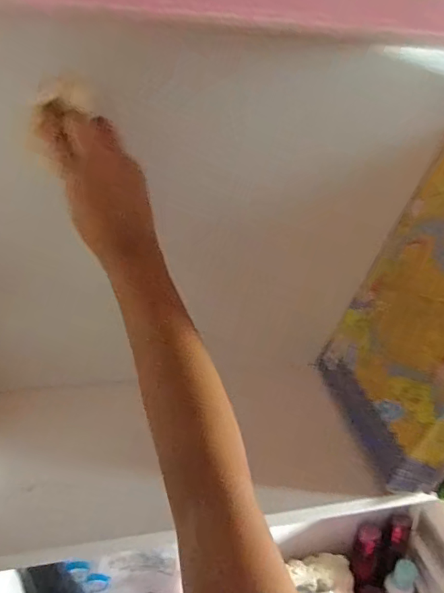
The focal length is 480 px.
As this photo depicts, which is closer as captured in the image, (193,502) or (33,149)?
(193,502)

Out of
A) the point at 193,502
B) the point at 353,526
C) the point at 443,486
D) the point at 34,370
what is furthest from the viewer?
the point at 353,526

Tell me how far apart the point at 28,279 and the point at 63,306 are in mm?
42

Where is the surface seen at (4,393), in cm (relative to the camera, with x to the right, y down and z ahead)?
(-22.0, 10.3, 49.0)

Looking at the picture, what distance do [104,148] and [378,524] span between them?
710 mm

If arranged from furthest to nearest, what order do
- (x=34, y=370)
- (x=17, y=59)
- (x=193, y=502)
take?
(x=34, y=370), (x=17, y=59), (x=193, y=502)

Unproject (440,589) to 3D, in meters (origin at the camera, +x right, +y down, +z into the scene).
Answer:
(0.361, 0.482, 0.703)

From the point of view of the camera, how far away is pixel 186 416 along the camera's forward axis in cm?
32.2

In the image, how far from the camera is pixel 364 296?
0.542 metres

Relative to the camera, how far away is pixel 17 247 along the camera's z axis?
0.492m

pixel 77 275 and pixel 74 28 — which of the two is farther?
pixel 77 275

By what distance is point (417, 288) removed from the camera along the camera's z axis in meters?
0.466

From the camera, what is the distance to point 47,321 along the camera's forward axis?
514 millimetres

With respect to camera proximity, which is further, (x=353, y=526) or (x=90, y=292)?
(x=353, y=526)

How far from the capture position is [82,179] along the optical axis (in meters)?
0.406

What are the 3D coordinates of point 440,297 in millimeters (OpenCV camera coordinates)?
(200, 4, 433)

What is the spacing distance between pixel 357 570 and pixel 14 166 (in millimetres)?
764

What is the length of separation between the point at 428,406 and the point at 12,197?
42.4 cm

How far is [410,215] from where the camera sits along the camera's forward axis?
0.512 meters

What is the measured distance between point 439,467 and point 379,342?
0.142 m

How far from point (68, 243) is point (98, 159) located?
13.1 cm

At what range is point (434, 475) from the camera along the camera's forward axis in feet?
1.304

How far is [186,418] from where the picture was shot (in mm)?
321
